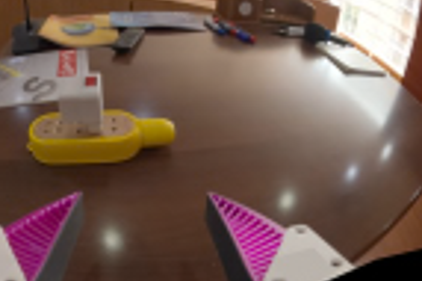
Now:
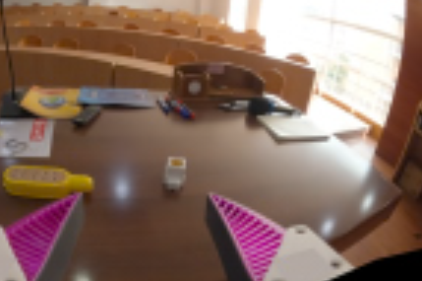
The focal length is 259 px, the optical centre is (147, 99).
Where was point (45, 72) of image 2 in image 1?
[56, 12]
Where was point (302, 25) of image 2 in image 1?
out of view
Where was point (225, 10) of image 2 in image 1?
out of view
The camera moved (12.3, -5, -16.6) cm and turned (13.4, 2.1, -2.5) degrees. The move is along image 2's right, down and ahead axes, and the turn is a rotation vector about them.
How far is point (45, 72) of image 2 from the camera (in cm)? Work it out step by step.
Match in image 1: (56, 12)
Lens distortion: too large to triangulate
Estimated depth ≈ 257.3 cm
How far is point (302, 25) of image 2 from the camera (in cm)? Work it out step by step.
Match in image 1: out of view, so can't triangulate
Estimated depth ≈ 499.6 cm
